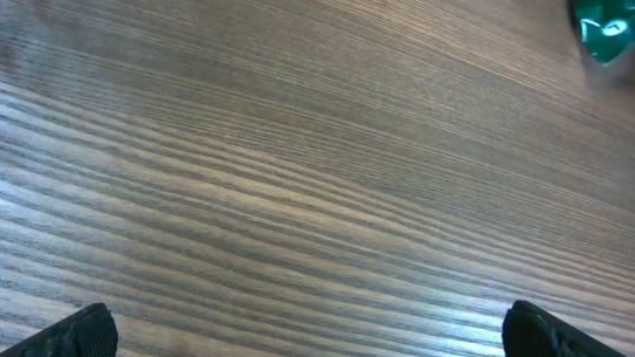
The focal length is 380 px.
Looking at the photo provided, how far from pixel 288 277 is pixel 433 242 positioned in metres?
0.09

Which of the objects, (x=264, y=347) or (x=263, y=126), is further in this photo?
(x=263, y=126)

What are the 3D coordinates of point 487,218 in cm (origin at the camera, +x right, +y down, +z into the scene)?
(10.5, 2.5, 23.6)

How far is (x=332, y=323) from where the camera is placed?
0.18 meters

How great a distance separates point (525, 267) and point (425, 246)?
73 millimetres

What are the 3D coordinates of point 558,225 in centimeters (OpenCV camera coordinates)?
(16.2, 3.2, 25.6)

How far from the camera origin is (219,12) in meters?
0.22

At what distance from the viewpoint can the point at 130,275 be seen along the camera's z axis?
157mm

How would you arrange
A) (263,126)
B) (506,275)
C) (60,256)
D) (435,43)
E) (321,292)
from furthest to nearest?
(435,43) > (506,275) > (263,126) > (321,292) > (60,256)

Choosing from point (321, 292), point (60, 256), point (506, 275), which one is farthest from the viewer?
point (506, 275)

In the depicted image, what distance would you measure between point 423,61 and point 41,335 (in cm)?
25.7

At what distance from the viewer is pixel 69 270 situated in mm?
150

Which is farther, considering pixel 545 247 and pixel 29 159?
pixel 545 247

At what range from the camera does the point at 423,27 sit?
27.8 cm

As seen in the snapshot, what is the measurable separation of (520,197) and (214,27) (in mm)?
220

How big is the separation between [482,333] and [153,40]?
237 millimetres

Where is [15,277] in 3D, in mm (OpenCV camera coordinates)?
(-117, 39, 143)

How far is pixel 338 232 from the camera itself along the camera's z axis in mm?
198

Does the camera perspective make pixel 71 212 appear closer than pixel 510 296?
Yes

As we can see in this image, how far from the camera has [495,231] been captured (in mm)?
235

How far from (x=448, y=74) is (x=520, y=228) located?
11.5 centimetres

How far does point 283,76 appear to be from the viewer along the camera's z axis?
22.0 centimetres

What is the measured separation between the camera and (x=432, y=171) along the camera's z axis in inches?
9.20
